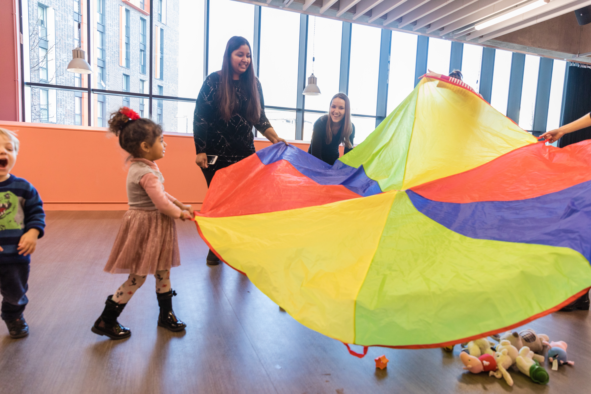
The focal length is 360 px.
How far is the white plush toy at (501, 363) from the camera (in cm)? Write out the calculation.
Endpoints: (506, 349), (509, 385)
True size: about 13.1 cm
Size in pixels = sqrt((509 - 506)^2 + (385 - 349)^2) = 36 px
Distance from the camera = focal length * true size / size in pixels = 360 * 13.1 / 36 = 131.0 cm
